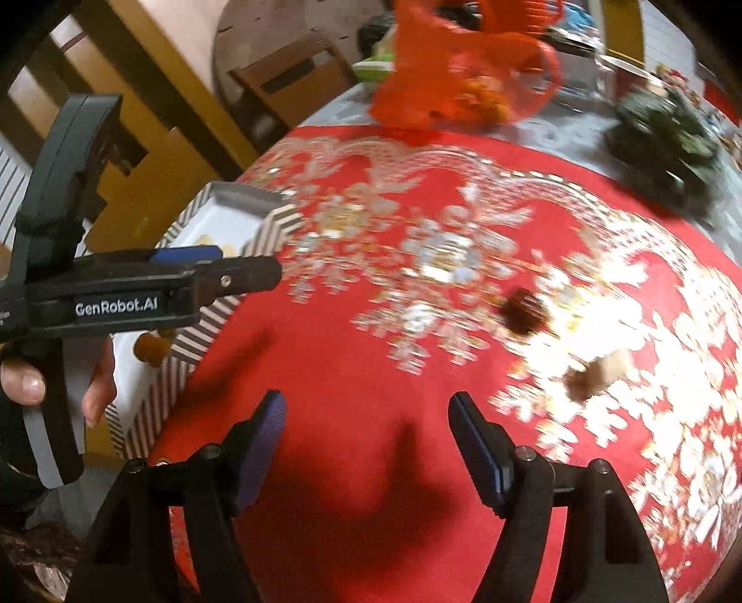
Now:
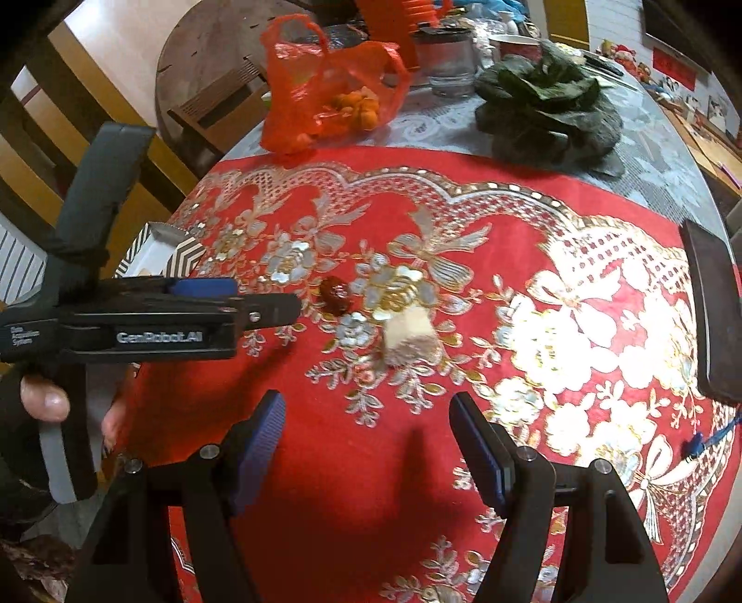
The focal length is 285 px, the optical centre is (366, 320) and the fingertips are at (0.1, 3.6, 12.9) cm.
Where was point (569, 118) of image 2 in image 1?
[700, 173]
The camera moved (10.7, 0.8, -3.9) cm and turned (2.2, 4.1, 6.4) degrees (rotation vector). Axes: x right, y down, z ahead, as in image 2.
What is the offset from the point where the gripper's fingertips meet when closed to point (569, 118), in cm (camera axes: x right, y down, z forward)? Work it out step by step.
Match in image 1: (700, 173)
Lens distortion: too large to triangulate
Depth ≈ 14.3 cm
Right of the camera ≈ 16.6 cm
Down from the camera ≈ -16.5 cm
From the fingertips = (right, down, depth) - fingertips = (16.6, -16.5, 14.3) - (0.1, 3.6, 12.9) = (16.5, -20.1, 1.4) cm
Between the fingers? no
